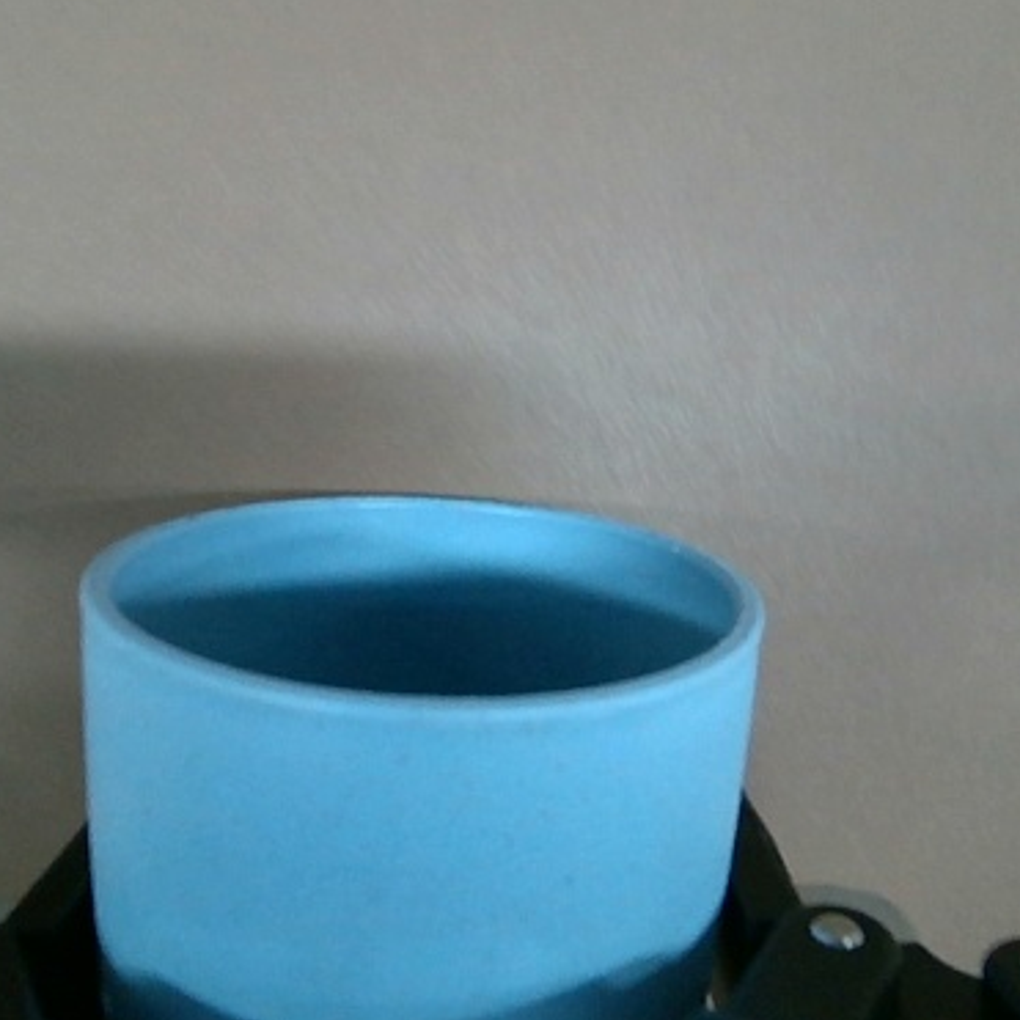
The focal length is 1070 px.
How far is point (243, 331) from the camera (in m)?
0.171
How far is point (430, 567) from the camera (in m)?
0.159
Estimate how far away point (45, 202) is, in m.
0.167
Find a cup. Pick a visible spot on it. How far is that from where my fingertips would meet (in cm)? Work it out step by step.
Where the fingertips would meet: at (429, 815), depth ≈ 16.4 cm
Cup: at (416, 740), depth ≈ 9.5 cm
Ahead = object depth - fingertip depth = 9.5 - 16.4 = -6.9 cm
Right of the fingertips ≈ 0.3 cm
Down from the fingertips ≈ -3.2 cm
Distance = √(ahead² + right² + down²) = √((-6.9)² + 0.3² + (-3.2)²) = 7.6 cm
